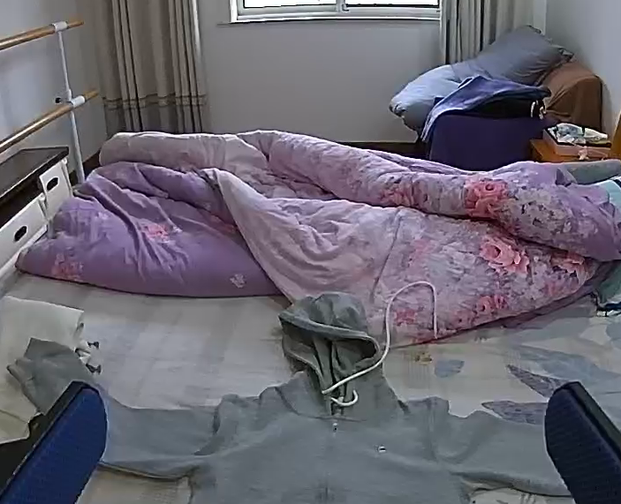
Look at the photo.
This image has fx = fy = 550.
between point column 178, row 421 and point column 569, row 56 which is further from camera
Answer in JSON.
Answer:
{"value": "point column 569, row 56"}
between point column 264, row 62 and point column 209, row 500 which is further from camera
Answer in JSON.
Answer:
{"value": "point column 264, row 62"}
between point column 443, row 217 and point column 498, row 163 which is further from camera
Answer in JSON.
Answer:
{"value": "point column 498, row 163"}
What distance is point column 332, row 293 from the camera at? [metres] Answer in JSON.
Answer:
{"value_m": 1.25}
Tell me the distance between point column 443, row 217 and point column 569, row 56. [metres] Answer in JSON.
Answer:
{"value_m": 1.89}
What's the 3D distance point column 332, row 293 to point column 498, row 163? [metres] Answer in JSON.
Answer:
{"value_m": 1.51}
What's the distance between point column 209, row 500 and point column 264, row 62? [metres] Answer in JSON.
Answer:
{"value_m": 3.12}
